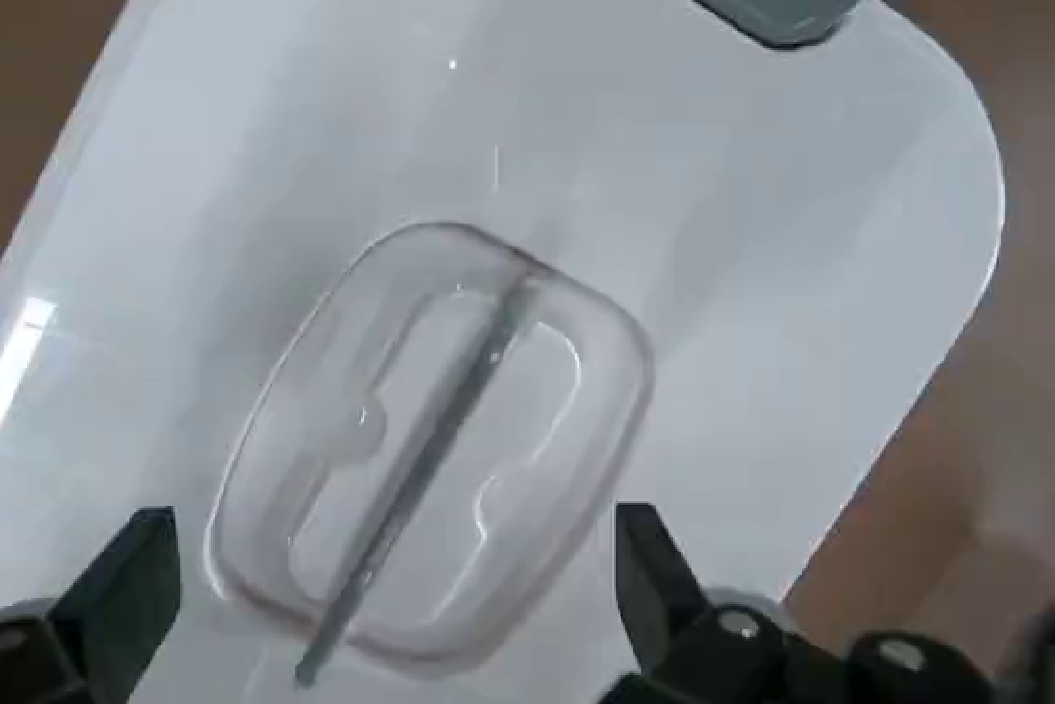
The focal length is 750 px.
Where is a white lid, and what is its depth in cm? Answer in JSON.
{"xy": [729, 227], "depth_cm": 19.1}
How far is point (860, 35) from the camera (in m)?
0.184
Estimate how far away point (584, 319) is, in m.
0.192
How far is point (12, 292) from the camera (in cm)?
17.5
